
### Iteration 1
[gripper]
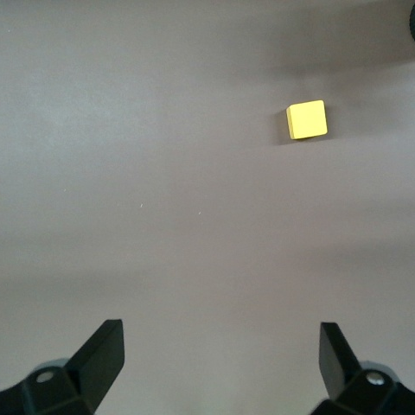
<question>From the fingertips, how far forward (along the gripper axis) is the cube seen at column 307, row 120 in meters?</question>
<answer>0.347 metres.</answer>

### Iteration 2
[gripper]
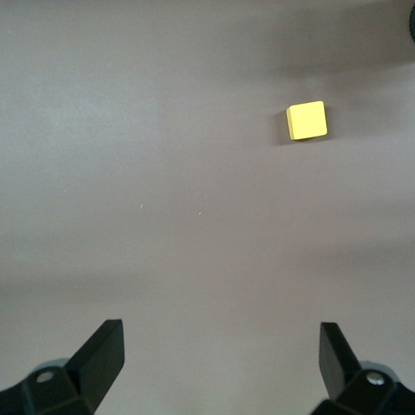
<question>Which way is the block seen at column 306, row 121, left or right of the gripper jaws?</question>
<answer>Right.</answer>
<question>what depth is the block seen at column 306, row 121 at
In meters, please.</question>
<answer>0.493 metres.</answer>

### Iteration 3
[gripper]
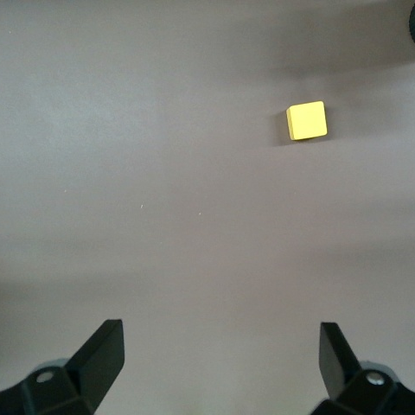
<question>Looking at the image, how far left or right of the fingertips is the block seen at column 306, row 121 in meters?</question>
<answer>Right: 0.102 metres.</answer>
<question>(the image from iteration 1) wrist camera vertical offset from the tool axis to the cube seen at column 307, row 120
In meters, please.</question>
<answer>Up: 0.150 metres.</answer>
